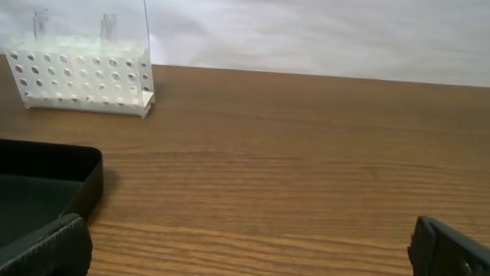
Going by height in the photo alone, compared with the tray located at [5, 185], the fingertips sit lower.
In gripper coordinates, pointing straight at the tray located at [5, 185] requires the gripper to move down.
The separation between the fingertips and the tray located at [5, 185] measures 35.5 cm.
